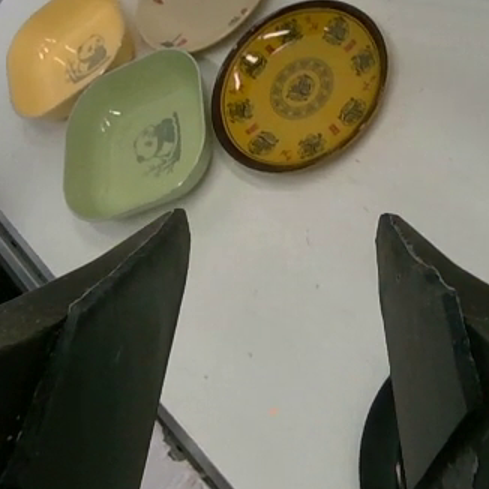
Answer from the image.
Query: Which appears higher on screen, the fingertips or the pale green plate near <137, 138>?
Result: the pale green plate near <137, 138>
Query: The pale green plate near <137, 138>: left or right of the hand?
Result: left
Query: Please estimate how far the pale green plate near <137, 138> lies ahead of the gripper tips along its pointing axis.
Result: 26.6cm
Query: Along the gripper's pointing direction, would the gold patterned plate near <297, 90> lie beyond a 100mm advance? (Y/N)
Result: Y
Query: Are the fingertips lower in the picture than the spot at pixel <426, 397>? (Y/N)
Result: N
